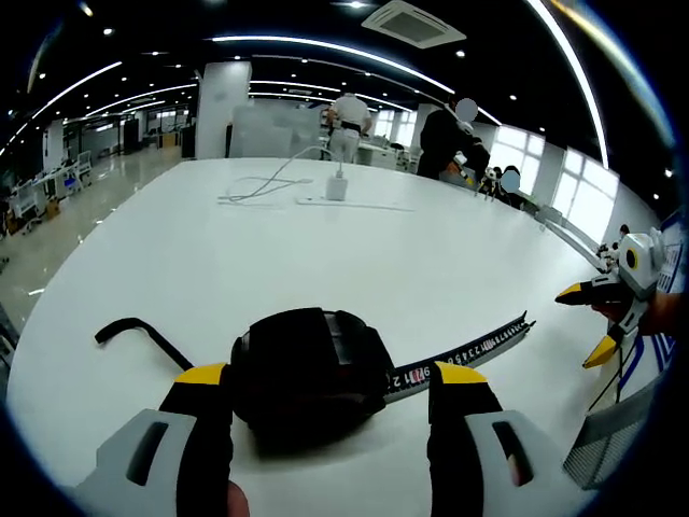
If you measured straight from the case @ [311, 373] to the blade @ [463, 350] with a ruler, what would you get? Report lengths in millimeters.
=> Straight line: 172 mm.
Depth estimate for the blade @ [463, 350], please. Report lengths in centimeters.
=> Depth: 18.4 cm.
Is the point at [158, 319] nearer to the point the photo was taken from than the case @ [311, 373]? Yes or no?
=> No.
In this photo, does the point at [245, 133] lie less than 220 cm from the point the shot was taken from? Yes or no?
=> Yes.
